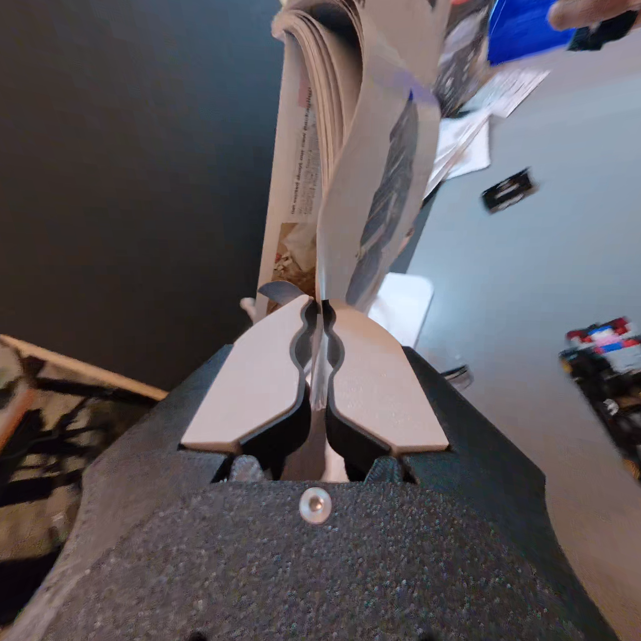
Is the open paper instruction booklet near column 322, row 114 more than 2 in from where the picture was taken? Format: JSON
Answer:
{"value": true}
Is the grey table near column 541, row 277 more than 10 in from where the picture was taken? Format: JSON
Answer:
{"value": true}
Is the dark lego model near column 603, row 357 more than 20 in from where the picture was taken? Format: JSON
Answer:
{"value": false}
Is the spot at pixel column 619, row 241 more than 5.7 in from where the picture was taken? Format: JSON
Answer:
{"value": true}
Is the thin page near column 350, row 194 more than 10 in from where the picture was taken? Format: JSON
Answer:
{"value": false}
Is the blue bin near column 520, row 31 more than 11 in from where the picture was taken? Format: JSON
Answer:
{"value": true}
